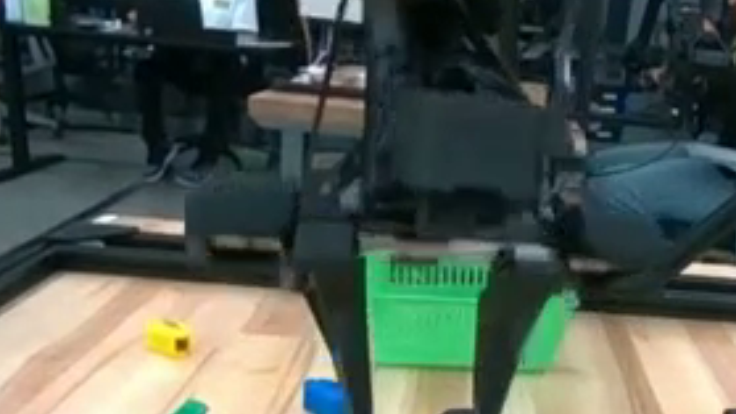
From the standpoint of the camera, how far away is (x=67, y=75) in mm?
4728

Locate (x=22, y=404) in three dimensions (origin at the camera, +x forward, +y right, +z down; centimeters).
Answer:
(54.6, -20.3, 12.0)

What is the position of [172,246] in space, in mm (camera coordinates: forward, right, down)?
(831, -174, 39)

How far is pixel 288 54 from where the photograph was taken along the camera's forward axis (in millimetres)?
4082

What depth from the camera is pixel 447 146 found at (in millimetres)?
285

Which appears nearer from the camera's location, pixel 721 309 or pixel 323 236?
pixel 323 236

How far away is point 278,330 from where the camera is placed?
2.197ft

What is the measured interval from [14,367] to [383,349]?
238mm

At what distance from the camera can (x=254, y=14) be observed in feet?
13.11

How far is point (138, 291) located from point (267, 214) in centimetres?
45.6

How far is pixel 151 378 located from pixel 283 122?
4.799 feet

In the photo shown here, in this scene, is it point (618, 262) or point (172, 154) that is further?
point (172, 154)

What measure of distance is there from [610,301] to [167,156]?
386.1 centimetres

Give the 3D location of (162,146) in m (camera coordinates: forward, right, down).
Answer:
(4.421, -0.960, -0.278)

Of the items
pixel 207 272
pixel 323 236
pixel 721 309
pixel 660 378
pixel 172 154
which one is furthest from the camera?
pixel 172 154

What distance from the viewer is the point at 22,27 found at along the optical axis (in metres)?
4.27

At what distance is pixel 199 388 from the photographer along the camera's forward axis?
0.57 m

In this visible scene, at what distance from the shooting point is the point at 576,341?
669 mm

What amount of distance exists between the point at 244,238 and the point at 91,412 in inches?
10.67

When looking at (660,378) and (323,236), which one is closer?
(323,236)

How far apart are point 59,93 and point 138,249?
4.17 metres

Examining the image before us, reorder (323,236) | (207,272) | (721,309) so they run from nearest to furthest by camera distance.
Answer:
(323,236), (721,309), (207,272)

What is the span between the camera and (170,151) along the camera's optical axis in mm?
4408
